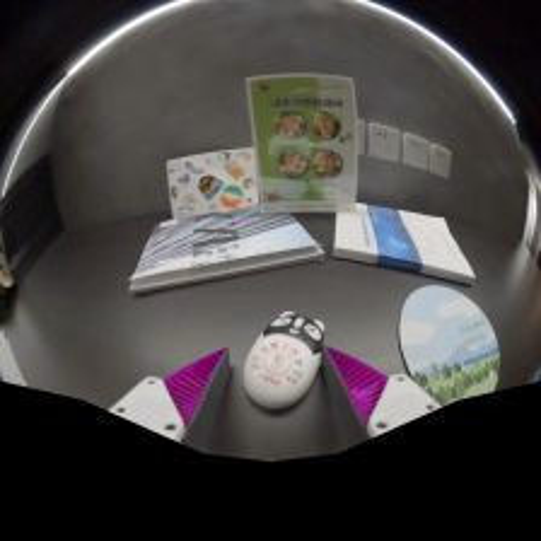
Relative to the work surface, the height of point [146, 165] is 6 inches.
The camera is 8 inches above the work surface.
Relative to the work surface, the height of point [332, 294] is 0 inches.
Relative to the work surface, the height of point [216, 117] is 10 inches.
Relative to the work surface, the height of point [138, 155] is 7 inches.
